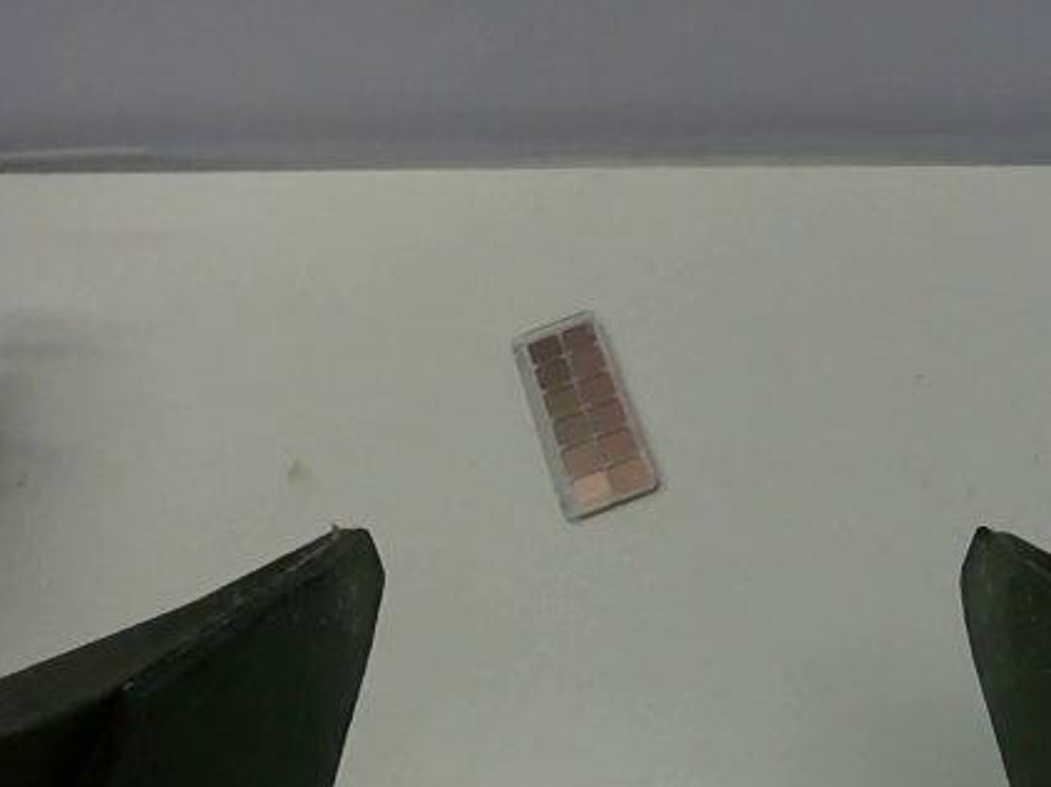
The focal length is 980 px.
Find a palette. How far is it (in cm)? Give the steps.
Pixel: (592, 445)
Edge pixels: (536, 431), (628, 399)
Size in pixels = sqrt((628 - 536)^2 + (431 - 399)^2) = 97 px
True size: about 5.4 cm
Distance = focal length * true size / size in pixels = 980 * 5.4 / 97 = 54.6 cm
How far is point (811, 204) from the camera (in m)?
0.609
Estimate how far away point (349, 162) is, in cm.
76.4
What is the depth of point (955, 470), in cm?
48.1
